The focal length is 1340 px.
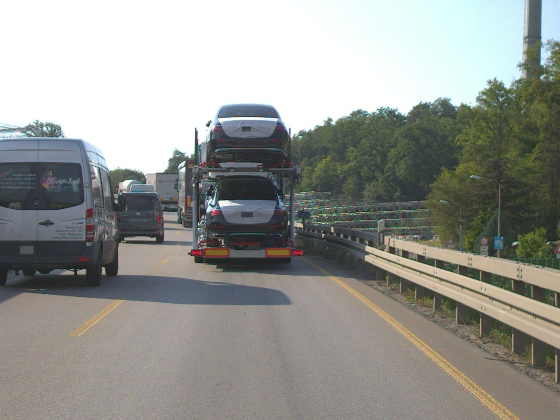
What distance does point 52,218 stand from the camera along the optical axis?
2238 centimetres

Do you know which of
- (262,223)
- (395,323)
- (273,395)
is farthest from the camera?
(262,223)

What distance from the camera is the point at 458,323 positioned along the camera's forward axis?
56.0 feet

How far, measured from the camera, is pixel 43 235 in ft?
73.5

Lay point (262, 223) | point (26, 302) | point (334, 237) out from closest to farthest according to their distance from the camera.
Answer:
point (26, 302), point (262, 223), point (334, 237)

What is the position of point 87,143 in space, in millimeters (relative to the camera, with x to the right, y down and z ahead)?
(-3261, -1111, 22555)

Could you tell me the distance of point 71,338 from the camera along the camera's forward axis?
47.9 ft

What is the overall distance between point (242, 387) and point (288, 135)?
18.7m

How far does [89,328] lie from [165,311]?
2752 millimetres

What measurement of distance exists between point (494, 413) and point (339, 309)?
9221 millimetres

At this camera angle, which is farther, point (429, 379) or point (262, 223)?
point (262, 223)

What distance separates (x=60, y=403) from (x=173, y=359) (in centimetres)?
272

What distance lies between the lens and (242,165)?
36351 millimetres

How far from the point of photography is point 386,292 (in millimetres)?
22802

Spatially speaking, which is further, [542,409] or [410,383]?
[410,383]

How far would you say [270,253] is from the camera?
29.5 metres

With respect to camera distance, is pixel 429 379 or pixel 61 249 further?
pixel 61 249

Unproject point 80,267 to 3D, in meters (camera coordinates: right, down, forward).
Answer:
(-3.53, 1.00, 23.54)

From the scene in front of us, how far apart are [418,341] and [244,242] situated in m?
16.3

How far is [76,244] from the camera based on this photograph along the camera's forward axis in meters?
22.4

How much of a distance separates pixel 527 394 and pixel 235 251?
19.1 metres

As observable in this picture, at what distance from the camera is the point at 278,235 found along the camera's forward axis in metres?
29.4

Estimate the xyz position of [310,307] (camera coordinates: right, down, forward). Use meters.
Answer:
(0.43, 1.39, 19.09)
